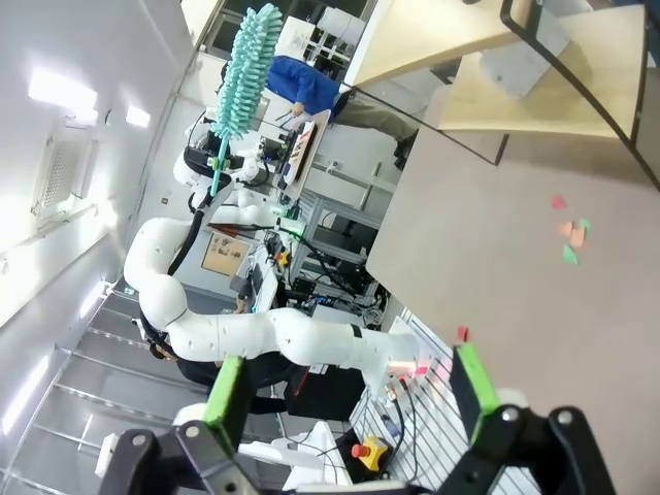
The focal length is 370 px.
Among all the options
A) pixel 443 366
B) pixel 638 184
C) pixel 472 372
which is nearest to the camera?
pixel 472 372

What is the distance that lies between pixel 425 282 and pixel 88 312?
463.2 cm

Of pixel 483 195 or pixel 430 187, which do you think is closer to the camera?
pixel 483 195

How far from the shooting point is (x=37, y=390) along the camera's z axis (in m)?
2.435

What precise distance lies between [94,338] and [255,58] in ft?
13.860

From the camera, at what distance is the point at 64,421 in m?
2.358

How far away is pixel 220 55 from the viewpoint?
5247mm

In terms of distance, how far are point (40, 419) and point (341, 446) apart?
9.200 feet

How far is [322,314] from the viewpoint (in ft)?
7.776

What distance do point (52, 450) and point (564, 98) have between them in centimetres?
345.1

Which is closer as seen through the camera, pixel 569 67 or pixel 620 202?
pixel 569 67

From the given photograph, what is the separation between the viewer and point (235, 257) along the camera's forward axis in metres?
3.109

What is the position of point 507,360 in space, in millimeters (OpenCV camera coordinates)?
(290, 172, 540)

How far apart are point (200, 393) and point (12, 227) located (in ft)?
8.809

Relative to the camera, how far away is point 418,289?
0.837m

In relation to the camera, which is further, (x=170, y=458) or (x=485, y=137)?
(x=485, y=137)

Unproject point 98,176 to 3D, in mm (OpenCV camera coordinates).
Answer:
(-2426, -818, 3287)

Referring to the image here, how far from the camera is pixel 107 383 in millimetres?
3131

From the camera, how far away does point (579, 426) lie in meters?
0.080

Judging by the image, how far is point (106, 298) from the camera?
14.887ft

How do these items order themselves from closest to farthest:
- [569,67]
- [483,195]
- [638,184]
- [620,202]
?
1. [569,67]
2. [638,184]
3. [620,202]
4. [483,195]

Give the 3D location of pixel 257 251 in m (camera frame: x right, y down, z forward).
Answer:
(-0.637, -0.034, 3.180)

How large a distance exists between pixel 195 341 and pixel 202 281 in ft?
17.903
